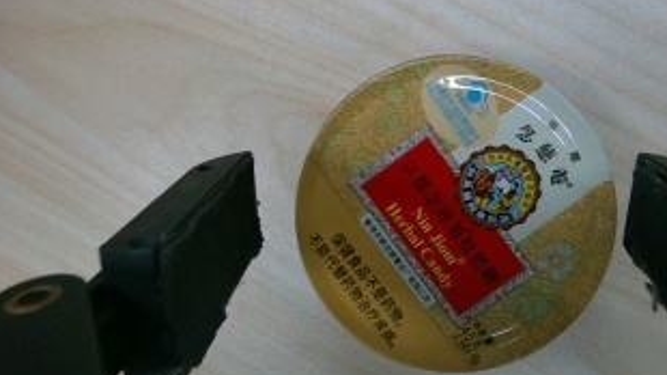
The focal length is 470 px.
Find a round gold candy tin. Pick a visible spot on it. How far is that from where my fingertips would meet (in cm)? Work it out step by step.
Where the fingertips would meet: pixel (436, 173), depth ≈ 11.2 cm
Round gold candy tin: pixel (455, 205), depth ≈ 10.1 cm
Ahead = object depth − fingertip depth = 10.1 − 11.2 = -1.1 cm
Right of the fingertips ≈ 0.3 cm
Down from the fingertips ≈ 0.6 cm
Straight-line distance = √(ahead² + right² + down²) = √((-1.1)² + 0.3² + 0.6²) = 1.3 cm
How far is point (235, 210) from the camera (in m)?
0.083
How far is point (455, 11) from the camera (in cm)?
12.1
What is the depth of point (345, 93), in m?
0.123
